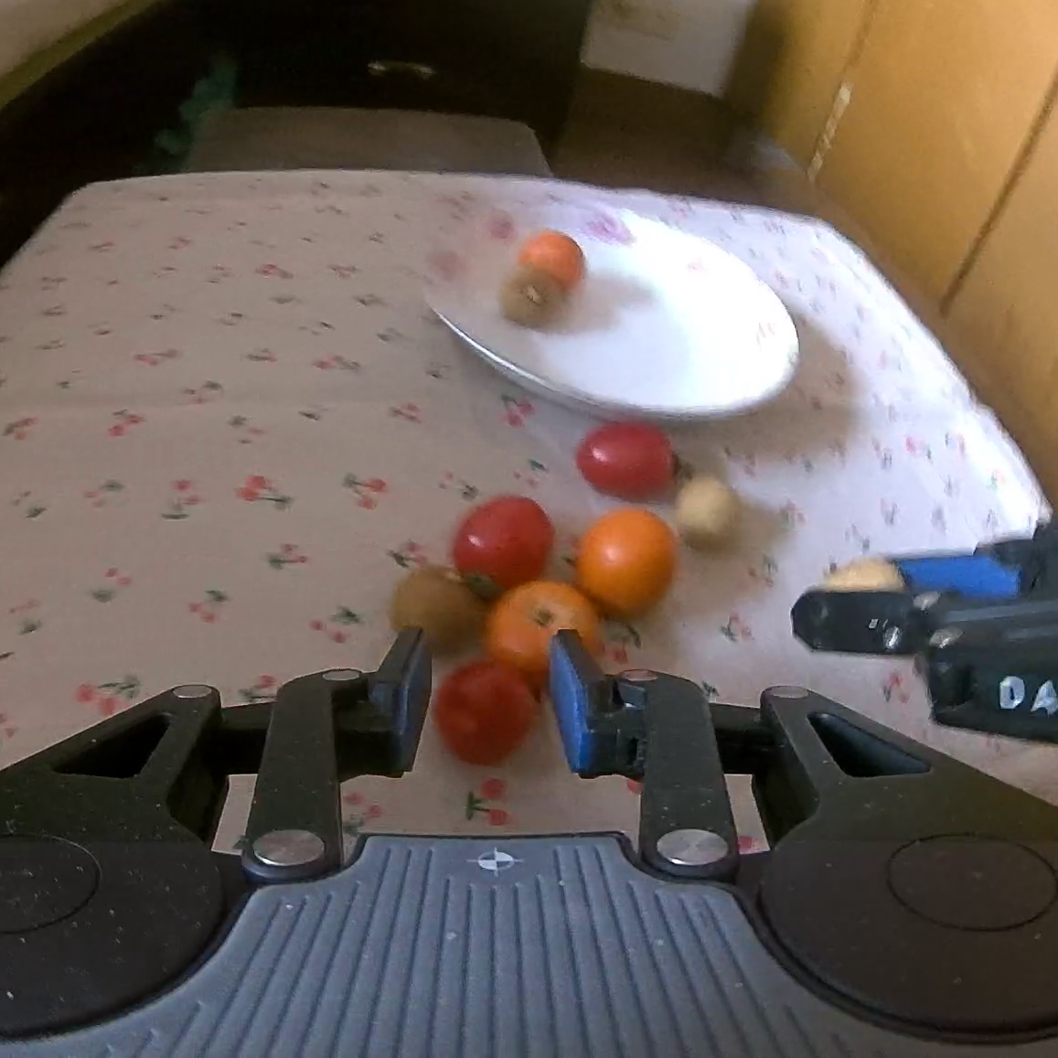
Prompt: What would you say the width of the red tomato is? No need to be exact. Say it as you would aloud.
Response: twenty-nine millimetres

